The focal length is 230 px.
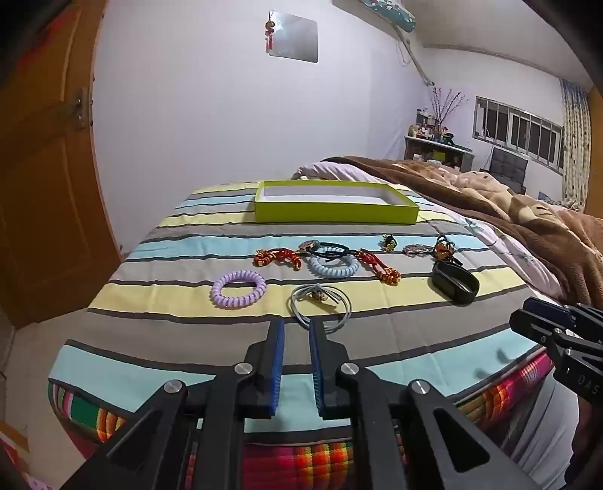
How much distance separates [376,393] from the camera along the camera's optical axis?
6.3 centimetres

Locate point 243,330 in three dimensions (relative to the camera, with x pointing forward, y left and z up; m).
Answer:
(0.180, 0.045, -0.055)

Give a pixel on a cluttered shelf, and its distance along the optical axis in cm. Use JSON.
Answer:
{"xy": [432, 145], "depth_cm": 207.8}

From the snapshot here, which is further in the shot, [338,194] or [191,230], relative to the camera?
[338,194]

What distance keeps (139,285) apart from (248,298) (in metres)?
0.14

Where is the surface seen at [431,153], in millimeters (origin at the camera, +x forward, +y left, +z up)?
(2123, -1519, 1255)

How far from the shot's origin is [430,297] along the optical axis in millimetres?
215

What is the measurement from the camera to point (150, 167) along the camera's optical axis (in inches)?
40.09

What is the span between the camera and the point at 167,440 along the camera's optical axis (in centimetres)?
4.2

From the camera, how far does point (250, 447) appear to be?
101 mm

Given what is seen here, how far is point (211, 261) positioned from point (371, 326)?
0.19m

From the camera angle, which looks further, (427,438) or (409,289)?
(409,289)

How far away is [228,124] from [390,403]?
1.47 metres

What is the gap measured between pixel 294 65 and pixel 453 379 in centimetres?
175.1

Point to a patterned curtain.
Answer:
[574,147]

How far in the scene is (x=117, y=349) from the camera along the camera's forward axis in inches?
5.73

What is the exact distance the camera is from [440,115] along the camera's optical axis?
1.97 metres

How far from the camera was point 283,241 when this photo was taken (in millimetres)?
309

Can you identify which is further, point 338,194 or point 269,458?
point 338,194
